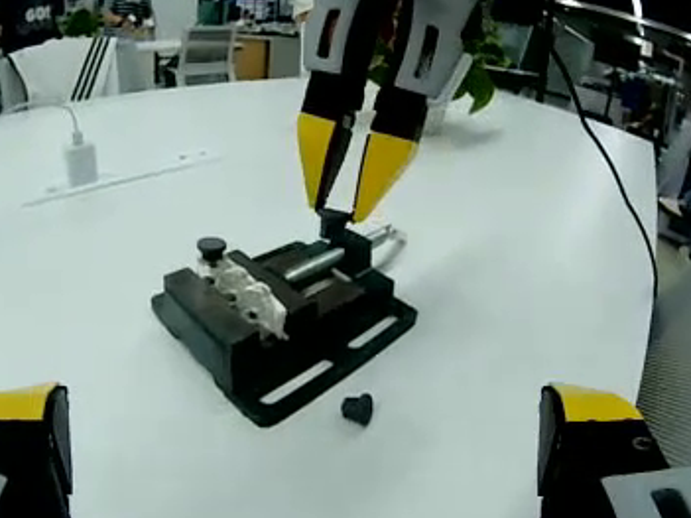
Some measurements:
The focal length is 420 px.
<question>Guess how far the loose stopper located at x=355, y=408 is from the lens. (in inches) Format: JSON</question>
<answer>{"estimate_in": 8.6}</answer>
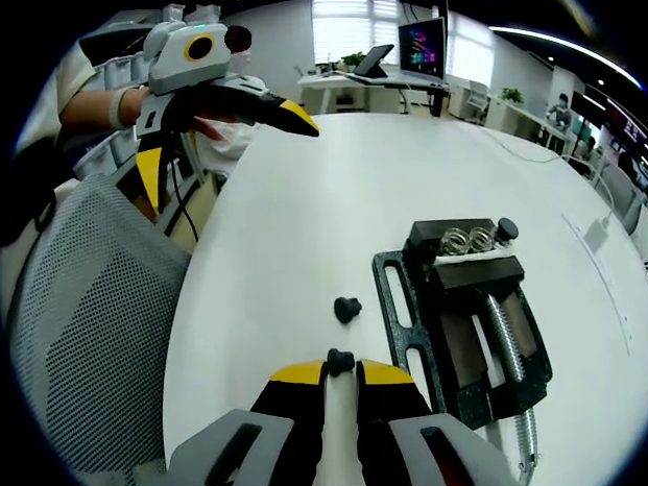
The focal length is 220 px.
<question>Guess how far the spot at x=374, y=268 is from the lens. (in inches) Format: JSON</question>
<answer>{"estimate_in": 6.9}</answer>
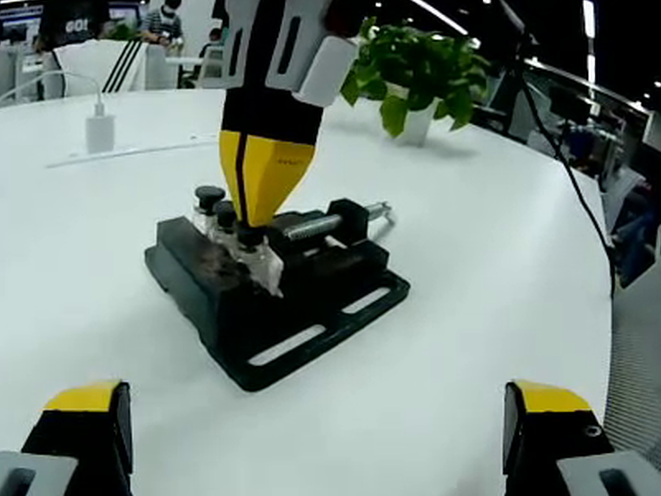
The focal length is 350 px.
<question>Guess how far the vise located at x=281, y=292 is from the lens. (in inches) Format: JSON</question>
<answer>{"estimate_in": 7.3}</answer>
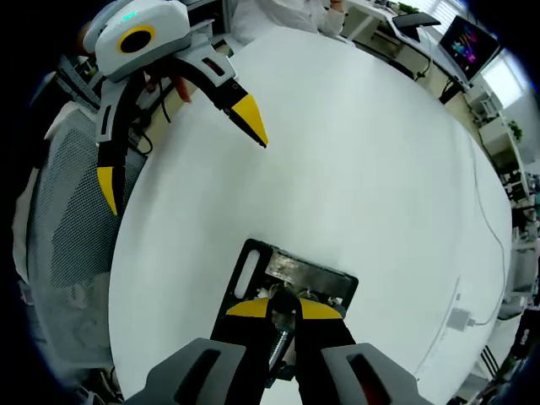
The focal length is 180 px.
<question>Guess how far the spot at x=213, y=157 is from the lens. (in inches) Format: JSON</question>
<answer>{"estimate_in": 7.9}</answer>
